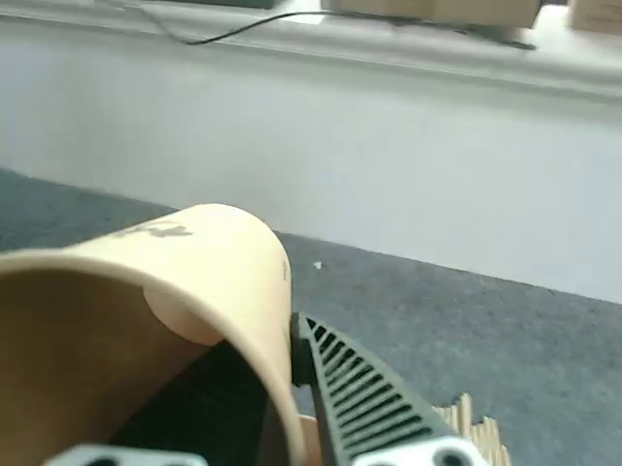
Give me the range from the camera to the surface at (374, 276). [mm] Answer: 504 millimetres
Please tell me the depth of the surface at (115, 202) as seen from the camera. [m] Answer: 0.604 metres
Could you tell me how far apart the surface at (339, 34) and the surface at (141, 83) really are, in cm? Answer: 24.2 centimetres
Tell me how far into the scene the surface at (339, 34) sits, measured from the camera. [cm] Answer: 37.8 centimetres
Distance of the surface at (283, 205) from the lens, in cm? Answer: 55.0 centimetres
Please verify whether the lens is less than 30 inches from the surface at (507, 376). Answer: Yes
